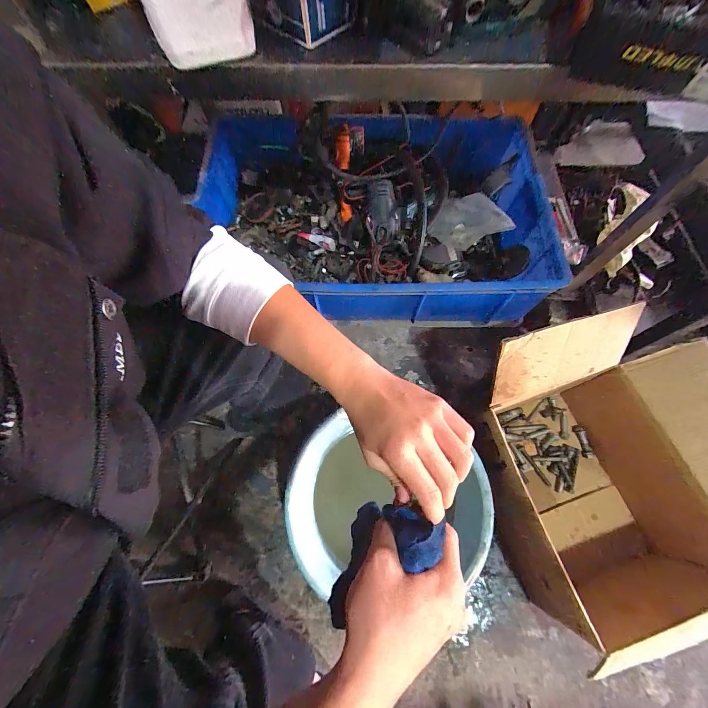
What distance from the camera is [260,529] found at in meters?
0.73

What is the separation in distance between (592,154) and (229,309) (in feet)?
5.25

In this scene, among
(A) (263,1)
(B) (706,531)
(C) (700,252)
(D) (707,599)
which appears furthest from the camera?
(C) (700,252)

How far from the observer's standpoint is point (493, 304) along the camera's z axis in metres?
0.61

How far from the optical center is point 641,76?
370 millimetres

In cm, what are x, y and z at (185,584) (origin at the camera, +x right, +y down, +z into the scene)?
(-35.7, 48.7, 65.7)

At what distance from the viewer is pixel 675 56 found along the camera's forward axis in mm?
339

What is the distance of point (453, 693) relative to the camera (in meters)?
0.61

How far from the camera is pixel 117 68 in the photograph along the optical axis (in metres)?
0.40

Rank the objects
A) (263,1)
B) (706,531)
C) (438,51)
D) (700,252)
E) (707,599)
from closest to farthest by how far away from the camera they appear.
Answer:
(263,1)
(438,51)
(707,599)
(706,531)
(700,252)

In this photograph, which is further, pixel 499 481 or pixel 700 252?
pixel 700 252

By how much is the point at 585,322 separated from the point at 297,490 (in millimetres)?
614

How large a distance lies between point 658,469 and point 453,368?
470 mm

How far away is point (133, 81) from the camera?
0.40 m

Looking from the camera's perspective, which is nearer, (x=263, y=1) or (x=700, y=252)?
(x=263, y=1)

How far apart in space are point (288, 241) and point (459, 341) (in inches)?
20.59

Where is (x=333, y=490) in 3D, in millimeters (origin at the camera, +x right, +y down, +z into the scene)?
(-44, 297, 677)

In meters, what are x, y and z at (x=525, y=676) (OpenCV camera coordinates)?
(0.337, 0.634, 0.610)

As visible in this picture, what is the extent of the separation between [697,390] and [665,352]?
0.276ft

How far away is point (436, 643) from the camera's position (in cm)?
21.5

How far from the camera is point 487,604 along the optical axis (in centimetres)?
66.1

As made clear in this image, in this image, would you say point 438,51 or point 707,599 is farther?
point 707,599

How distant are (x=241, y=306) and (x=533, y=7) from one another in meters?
0.52
